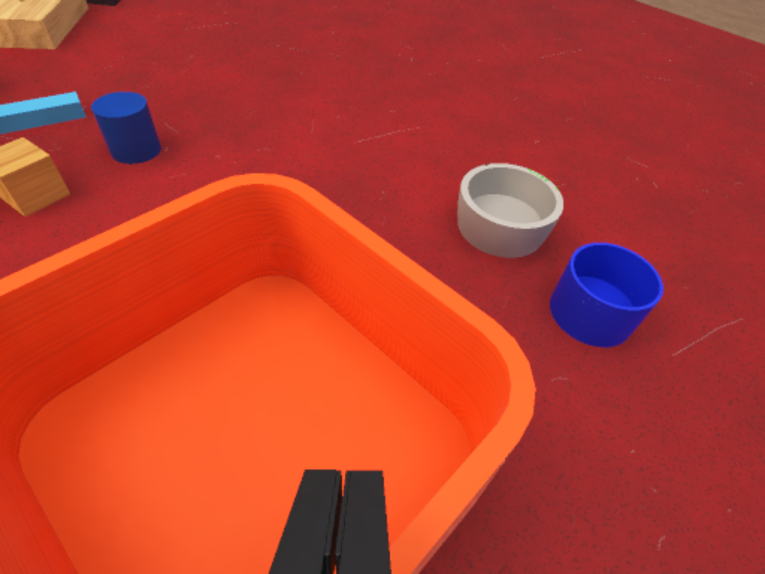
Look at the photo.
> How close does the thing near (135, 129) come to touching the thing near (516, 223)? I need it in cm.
21
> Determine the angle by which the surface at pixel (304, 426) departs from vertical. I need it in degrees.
90
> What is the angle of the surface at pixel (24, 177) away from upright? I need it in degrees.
1
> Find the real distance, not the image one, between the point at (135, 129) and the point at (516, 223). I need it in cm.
25
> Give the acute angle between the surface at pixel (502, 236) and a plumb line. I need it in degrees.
5
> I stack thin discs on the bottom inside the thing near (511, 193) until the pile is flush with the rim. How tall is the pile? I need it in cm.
2
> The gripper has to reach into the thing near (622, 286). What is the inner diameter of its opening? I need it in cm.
4
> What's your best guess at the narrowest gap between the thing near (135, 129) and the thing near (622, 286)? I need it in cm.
27
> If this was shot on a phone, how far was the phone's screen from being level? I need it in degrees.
41
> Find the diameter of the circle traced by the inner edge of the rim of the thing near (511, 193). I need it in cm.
5
